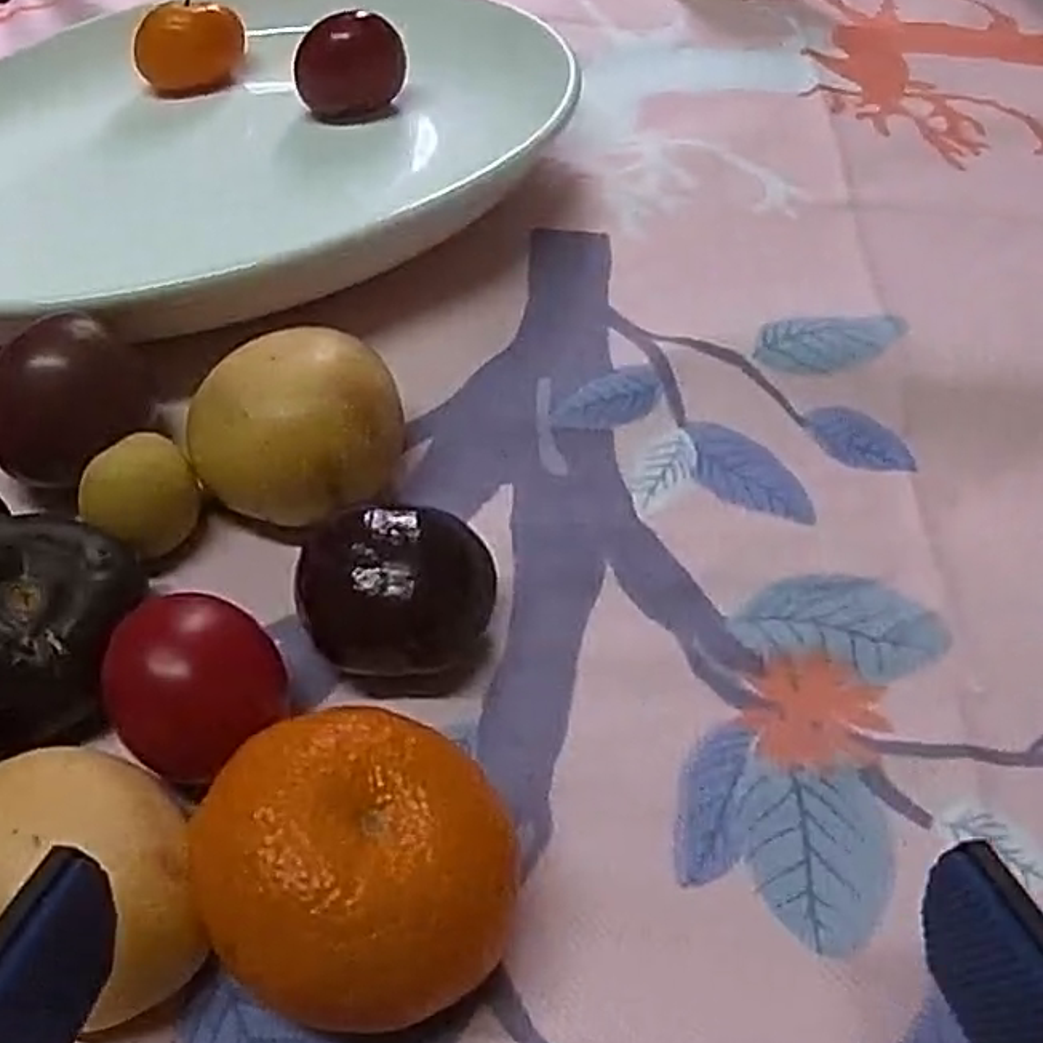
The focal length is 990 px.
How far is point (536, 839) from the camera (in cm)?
15.8
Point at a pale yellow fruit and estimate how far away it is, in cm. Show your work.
Pixel: (293, 429)
Opposite edges: (194, 469), (396, 383)
Span in pixels = √((396 - 194)² + (469 - 383)²) = 220 px
Actual span ≈ 4.5 cm
Depth = focal length · actual span / span in pixels = 990 · 4.5 / 220 = 20.2 cm
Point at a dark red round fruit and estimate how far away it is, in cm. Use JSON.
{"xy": [346, 69], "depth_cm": 30.3}
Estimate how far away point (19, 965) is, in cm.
8.4
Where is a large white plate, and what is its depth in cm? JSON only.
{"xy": [43, 184], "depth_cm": 30.1}
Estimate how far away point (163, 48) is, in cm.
32.6
